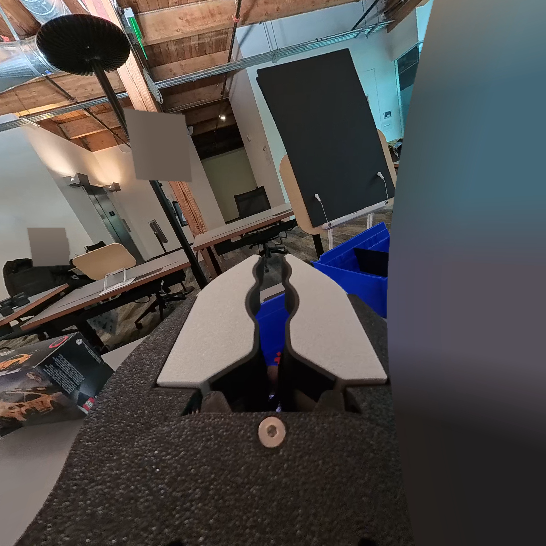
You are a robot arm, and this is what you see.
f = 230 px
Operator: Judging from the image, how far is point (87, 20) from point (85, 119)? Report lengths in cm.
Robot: 536.1
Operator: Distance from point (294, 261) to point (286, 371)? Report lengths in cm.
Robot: 5.6
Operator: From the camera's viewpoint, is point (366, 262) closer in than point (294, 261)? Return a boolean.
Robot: False
